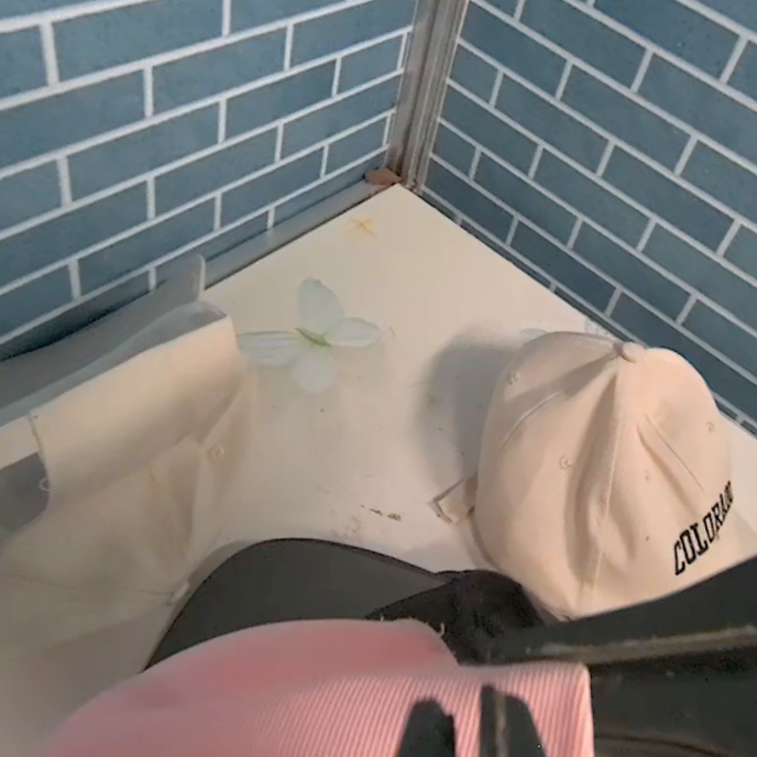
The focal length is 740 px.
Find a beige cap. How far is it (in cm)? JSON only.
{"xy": [601, 509], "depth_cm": 45.1}
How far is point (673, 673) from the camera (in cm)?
11.8
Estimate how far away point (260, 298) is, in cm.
59.0
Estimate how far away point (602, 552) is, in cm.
44.9
